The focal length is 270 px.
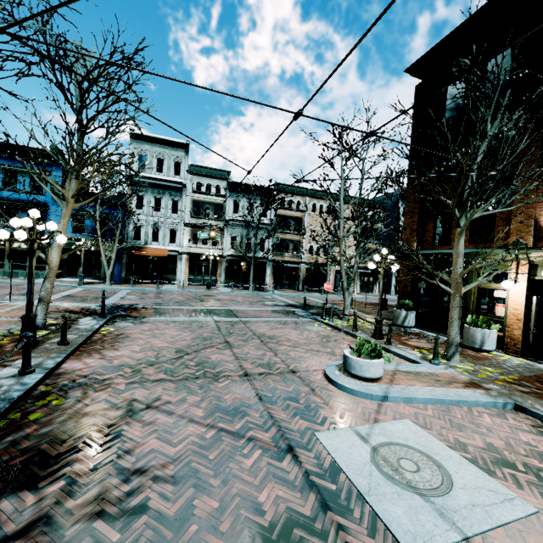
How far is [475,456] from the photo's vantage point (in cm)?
435

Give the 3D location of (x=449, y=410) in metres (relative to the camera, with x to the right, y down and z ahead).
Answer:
(3.82, 2.98, 5.83)

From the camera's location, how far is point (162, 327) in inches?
428

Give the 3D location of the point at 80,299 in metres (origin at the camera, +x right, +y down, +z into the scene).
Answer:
(-11.26, 1.62, 15.98)

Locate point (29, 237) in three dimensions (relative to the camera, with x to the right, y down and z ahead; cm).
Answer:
(-628, -87, 704)

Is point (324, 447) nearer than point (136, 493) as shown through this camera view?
No

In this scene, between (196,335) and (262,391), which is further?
(196,335)

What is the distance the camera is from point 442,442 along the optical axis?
466cm

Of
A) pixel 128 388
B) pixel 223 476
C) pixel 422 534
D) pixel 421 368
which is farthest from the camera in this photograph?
pixel 421 368

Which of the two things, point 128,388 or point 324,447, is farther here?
point 128,388

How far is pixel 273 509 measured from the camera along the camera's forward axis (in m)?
3.15

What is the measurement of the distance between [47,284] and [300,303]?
15871 mm

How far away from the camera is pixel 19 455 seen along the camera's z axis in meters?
3.69

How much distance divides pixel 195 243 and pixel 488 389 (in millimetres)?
25846

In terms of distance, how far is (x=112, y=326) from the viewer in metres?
10.6

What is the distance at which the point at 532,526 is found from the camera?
3.18 m

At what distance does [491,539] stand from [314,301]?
2015cm

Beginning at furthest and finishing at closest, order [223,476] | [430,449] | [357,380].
[357,380] → [430,449] → [223,476]

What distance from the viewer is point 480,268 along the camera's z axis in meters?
11.3

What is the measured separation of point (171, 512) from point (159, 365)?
4486 mm

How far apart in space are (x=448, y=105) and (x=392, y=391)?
46.6 ft

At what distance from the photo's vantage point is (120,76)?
8070 mm

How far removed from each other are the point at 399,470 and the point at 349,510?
1.15 meters
